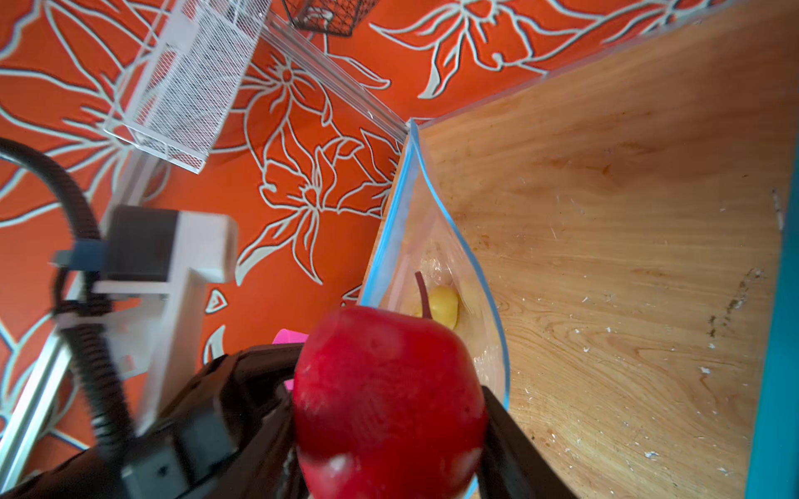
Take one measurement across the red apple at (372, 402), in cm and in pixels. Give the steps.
Physical span ≈ 5.2 cm
Opposite edges: (294, 402), (484, 402)
Span in the image = 484 - 294 = 190 px
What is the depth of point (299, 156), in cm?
59.3
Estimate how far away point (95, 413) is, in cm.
10.2
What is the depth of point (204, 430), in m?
0.098
